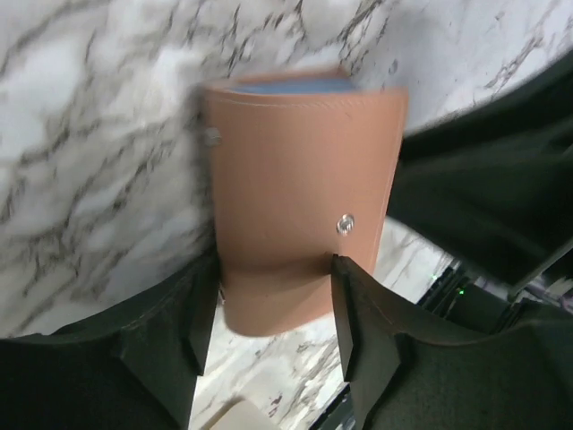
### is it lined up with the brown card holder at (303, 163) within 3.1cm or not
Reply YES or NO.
NO

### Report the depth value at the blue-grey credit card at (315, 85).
14.2cm

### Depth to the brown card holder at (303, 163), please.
12.1cm

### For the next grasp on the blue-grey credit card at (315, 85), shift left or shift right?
Right

